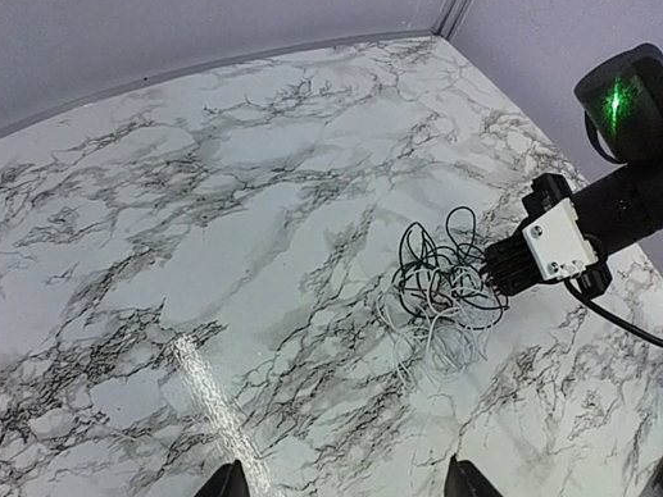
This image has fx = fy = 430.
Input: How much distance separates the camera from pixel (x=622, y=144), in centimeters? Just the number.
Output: 23.2
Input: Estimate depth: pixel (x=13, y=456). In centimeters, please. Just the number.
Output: 24.3
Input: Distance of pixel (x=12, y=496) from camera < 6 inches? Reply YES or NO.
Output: NO
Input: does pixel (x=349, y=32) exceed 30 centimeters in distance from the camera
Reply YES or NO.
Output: YES
